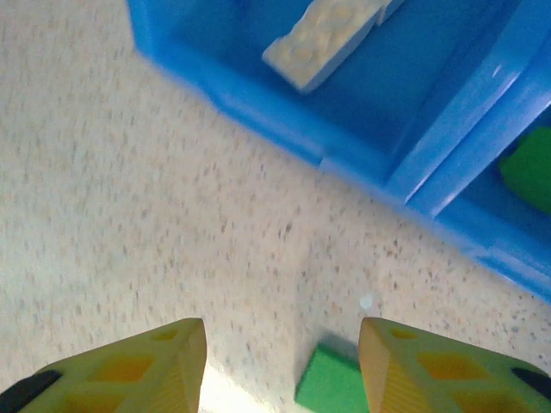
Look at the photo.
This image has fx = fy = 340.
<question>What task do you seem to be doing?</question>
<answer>I seem to be picking up toy bricks and sorting them into the compartments of a bin.</answer>
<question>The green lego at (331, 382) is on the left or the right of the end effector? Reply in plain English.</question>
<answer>Pretty sure it's right.</answer>
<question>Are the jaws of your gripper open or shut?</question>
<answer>The gripper's jaws are open.</answer>
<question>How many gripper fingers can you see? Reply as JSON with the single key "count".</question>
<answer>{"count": 2}</answer>
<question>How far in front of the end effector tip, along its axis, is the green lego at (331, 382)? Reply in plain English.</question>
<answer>Estimated 2.1 in.</answer>
